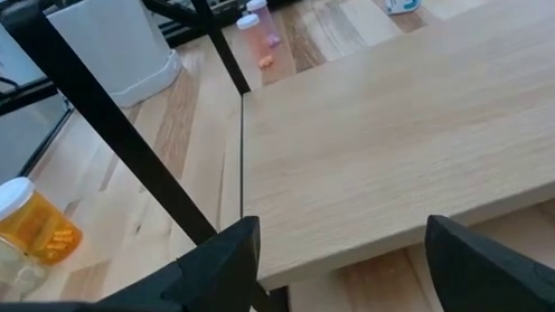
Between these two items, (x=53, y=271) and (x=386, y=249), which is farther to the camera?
(x=53, y=271)

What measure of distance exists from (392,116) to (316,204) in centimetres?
8.1

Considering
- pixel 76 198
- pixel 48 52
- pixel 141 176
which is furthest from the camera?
pixel 76 198

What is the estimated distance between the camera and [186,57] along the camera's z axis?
0.627m

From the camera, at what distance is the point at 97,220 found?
0.354m

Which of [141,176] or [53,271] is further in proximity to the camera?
[53,271]

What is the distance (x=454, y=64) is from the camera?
0.249m

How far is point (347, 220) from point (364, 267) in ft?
0.143

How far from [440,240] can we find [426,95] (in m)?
0.165

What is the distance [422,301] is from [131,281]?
20.7 cm

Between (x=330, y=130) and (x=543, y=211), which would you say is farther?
(x=330, y=130)

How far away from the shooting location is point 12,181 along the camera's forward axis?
1.039 ft

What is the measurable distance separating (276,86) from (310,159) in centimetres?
11.4

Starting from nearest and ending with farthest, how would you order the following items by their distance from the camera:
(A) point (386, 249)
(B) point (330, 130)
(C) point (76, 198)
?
(A) point (386, 249) < (B) point (330, 130) < (C) point (76, 198)

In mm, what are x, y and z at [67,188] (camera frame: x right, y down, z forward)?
(-232, 37, 427)

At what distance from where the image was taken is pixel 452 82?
0.234 meters

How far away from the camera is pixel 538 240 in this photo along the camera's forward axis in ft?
0.581

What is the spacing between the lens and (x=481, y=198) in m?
0.161

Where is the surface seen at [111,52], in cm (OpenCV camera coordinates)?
(-21.5, -13.5, 50.1)

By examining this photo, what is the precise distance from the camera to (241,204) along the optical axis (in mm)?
224

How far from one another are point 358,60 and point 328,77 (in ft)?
0.100

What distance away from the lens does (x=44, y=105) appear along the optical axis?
2.270ft

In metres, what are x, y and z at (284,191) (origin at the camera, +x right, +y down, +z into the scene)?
(0.005, 0.021, 0.216)
